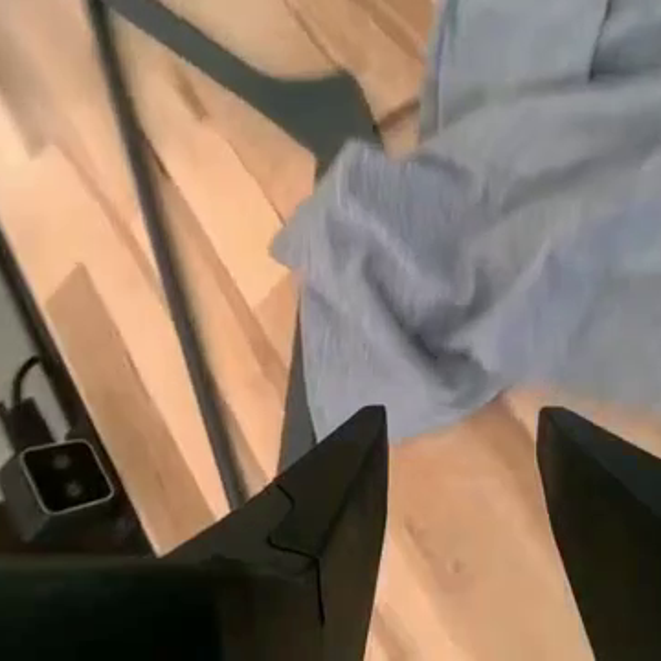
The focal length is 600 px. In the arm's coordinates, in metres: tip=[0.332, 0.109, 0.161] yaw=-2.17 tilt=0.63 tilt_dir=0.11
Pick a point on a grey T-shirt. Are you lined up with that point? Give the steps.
Grey T-shirt: at (658, 239)
Going straight down, the gripper lands at: (600, 409)
Offset right in the picture ≈ 0.027 m
Offset up in the picture ≈ 0.072 m
Picture right, in the arm's axes = (cos(yaw), sin(yaw)) = (cos(-2.17), sin(-2.17)) = (-0.564, -0.826)
Picture up, in the arm's axes = (-sin(yaw), cos(yaw)) = (0.826, -0.564)
Move = offset right × picture right + offset up × picture up = 0.027 × (-0.564, -0.826) + 0.072 × (0.826, -0.564) = (0.044, -0.063) m
Target = tip + move = (0.332, 0.109) + (0.044, -0.063) = (0.376, 0.046) m
Length of the move = √(0.044² + (-0.063)²) = 0.077 m
Lined up (within 0.02 m)? 0.077 ≥ 0.02, so no
